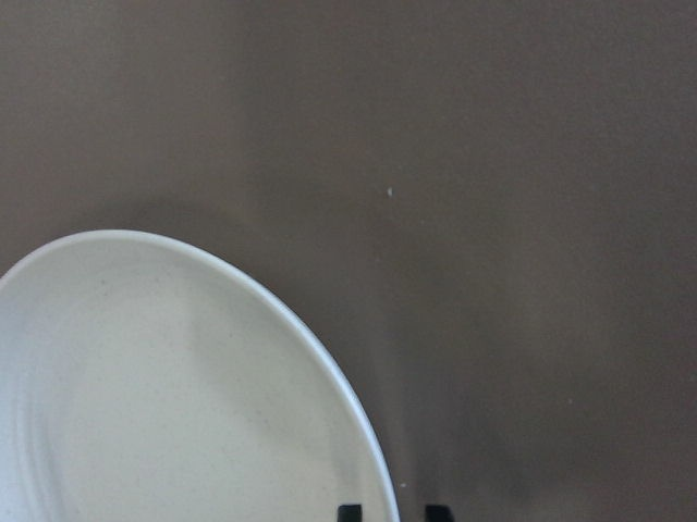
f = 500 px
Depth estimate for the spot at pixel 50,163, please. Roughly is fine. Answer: around 0.21 m
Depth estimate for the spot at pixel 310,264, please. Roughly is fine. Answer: around 0.17 m
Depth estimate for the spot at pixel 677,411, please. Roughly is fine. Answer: around 0.13 m
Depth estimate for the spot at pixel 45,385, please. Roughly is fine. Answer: around 0.22 m
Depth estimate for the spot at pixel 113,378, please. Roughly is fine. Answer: around 0.21 m
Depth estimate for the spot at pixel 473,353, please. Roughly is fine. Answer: around 0.15 m
